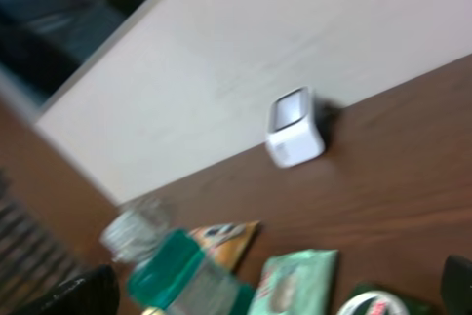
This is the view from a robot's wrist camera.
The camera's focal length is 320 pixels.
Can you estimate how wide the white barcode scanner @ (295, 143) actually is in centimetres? 8.8
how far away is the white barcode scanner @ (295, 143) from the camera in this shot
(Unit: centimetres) 51.1
